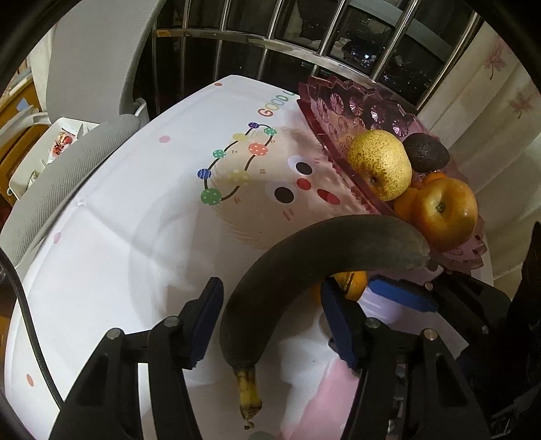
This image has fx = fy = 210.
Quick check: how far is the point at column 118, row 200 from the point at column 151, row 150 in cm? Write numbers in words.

six centimetres

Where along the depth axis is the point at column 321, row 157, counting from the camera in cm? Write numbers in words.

twenty-two centimetres

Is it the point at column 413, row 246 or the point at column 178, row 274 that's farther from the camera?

the point at column 178, row 274

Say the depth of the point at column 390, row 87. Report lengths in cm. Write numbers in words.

thirty-one centimetres

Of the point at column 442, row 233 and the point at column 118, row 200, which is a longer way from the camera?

the point at column 118, row 200

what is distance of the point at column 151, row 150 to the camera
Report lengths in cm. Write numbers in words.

seventeen centimetres

